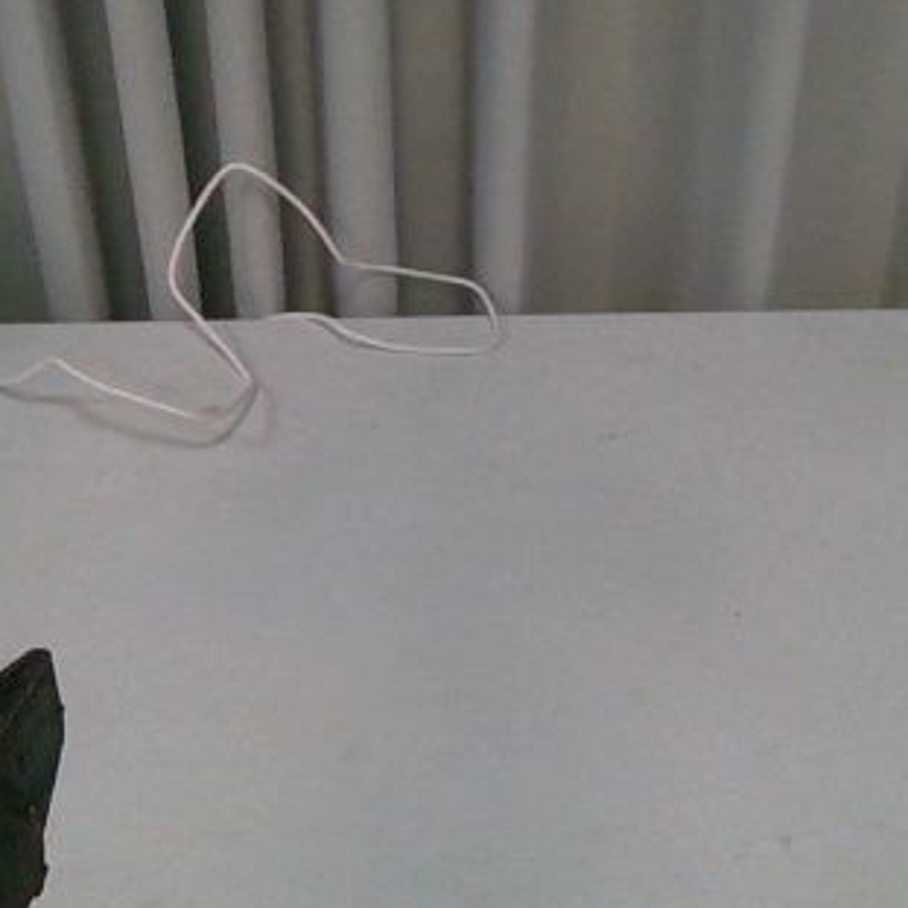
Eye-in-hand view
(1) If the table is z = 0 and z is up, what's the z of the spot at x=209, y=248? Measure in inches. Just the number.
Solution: 1.2
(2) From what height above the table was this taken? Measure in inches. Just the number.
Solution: 10.7
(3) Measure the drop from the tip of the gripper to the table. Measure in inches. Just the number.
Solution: 7.9
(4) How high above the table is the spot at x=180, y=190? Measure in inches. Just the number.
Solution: 2.6
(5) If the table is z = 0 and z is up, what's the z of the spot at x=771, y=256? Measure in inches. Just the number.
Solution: 0.9
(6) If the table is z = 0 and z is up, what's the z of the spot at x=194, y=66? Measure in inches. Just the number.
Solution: 4.8
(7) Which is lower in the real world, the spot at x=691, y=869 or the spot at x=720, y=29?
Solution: spot at x=691, y=869
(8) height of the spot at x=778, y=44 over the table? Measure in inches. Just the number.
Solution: 5.3
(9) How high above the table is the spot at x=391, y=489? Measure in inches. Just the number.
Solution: 0.0
